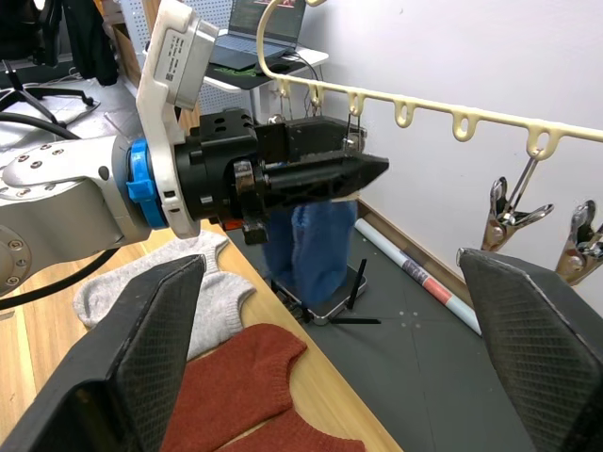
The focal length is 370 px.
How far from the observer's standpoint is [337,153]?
7.92 inches

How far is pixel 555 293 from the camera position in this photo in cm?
7.2

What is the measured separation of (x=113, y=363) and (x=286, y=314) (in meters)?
0.361

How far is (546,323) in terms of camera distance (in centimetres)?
6.9

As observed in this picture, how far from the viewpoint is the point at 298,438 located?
1.004 ft

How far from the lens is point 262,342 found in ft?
1.232

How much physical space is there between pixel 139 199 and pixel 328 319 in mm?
933

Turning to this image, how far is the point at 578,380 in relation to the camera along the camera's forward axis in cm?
6.1

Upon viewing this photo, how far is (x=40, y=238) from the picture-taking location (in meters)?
0.180

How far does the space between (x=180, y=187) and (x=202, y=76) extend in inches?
2.22

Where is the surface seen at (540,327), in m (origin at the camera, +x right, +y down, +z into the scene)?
(0.046, 0.020, 0.070)

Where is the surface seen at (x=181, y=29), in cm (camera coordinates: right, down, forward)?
(-5.3, -8.3, 15.7)

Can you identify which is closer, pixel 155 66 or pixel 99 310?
pixel 155 66

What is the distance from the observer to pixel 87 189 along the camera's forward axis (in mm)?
179

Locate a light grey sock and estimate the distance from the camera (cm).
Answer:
(215, 306), 40.8 cm

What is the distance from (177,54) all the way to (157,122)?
34 millimetres

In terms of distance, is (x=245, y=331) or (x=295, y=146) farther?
(x=245, y=331)

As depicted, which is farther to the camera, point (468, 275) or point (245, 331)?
point (245, 331)
